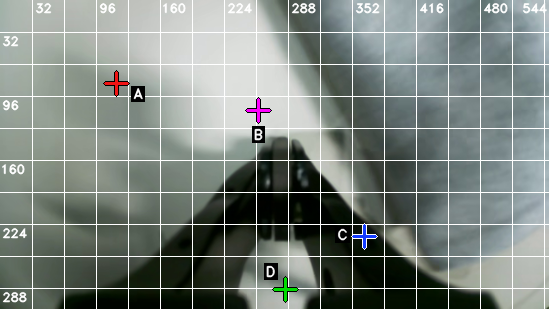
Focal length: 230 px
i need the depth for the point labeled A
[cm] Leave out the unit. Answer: 12.0
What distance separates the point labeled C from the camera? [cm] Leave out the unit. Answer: 6.3
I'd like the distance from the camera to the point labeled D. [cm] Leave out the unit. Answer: 14.8
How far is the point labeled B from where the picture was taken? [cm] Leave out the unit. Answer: 10.5
